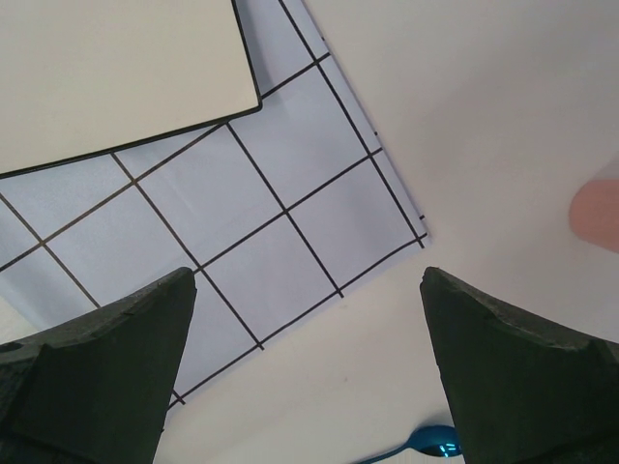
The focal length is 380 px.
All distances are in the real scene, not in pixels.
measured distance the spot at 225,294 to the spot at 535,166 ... 0.297 m
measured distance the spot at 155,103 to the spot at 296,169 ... 0.114 m
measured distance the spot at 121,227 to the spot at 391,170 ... 0.220 m
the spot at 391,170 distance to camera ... 0.317 m
